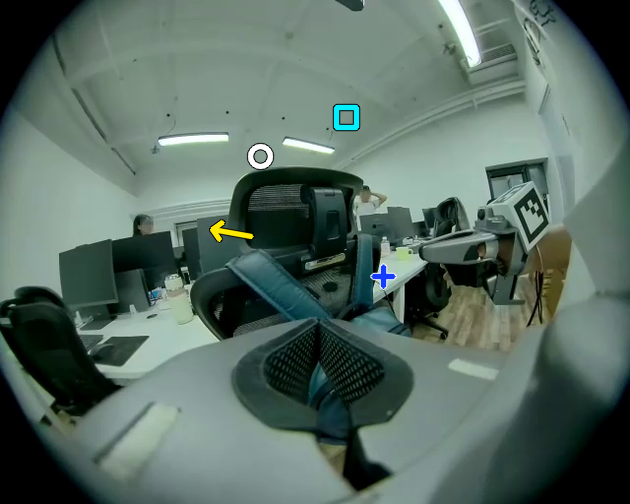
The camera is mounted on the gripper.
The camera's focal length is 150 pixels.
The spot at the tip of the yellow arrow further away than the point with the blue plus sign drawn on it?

No

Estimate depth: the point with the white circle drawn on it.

2.99 m

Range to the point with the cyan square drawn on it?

2.29 m

